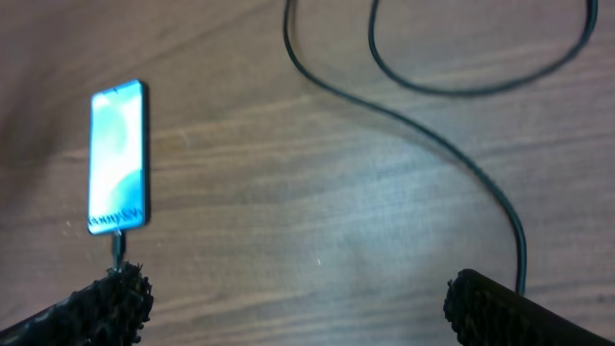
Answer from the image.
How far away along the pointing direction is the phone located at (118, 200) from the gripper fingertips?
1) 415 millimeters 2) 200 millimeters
2
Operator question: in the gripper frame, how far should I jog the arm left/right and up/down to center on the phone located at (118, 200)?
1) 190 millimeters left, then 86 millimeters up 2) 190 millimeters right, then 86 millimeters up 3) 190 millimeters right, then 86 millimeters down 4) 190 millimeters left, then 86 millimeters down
4
